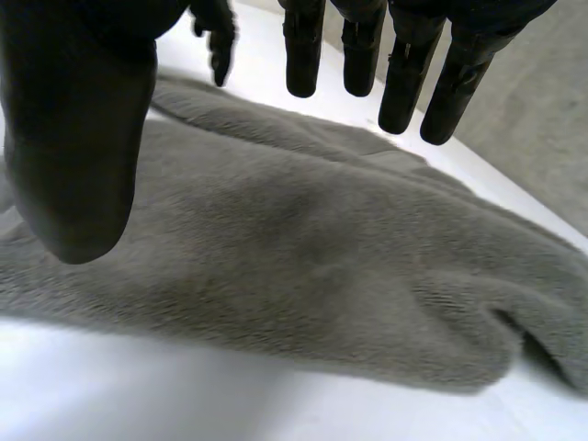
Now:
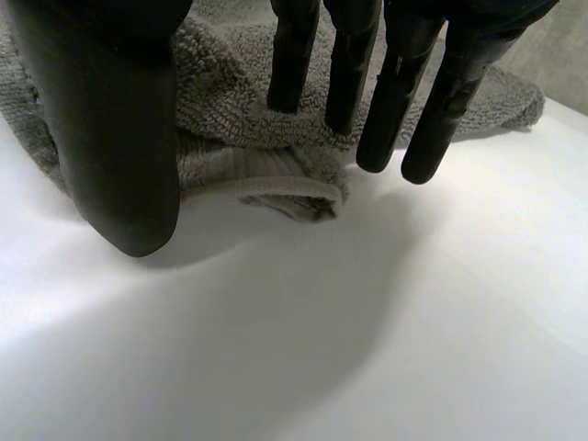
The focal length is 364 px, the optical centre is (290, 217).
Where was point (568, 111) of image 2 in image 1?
[507, 184]
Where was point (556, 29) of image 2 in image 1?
[506, 120]
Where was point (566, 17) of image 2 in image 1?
[514, 113]
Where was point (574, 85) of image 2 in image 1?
[515, 164]
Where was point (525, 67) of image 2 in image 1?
[482, 143]
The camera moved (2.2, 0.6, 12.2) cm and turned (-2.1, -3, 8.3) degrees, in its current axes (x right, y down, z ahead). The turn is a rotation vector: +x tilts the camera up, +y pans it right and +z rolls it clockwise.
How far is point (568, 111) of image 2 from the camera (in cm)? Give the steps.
Match in image 1: (507, 184)
Lens distortion: small
With the camera's turn undone = (507, 184) rotated by (2.1, 3, -8.3) degrees = (527, 136)
Parallax in x = 527 - 568 = -41 px
Pixels from centre = 527 - 290 = 237 px
Depth = (focal length * move right - pixels from centre * move ahead) / parallax = (364 * 2.2 - 237 * 12.2) / (-41) = (800.8 - 2891.4) / (-41) = -2090.6 / (-41) = 51.0 cm
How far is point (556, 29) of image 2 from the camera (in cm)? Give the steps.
Match in image 1: (506, 120)
Lens distortion: small
With the camera's turn undone = (506, 120) rotated by (2.1, 3, -8.3) degrees = (517, 69)
Parallax in y = 69 - 29 = 40 px
Pixels from centre = 69 - 217 = -148 px
Depth = (focal length * move down - pixels from centre * move ahead) / parallax = (364 * 0.6 - (-148) * 12.2) / 40 = (218.4 - (-1805.6)) / 40 = 2024 / 40 = 50.6 cm
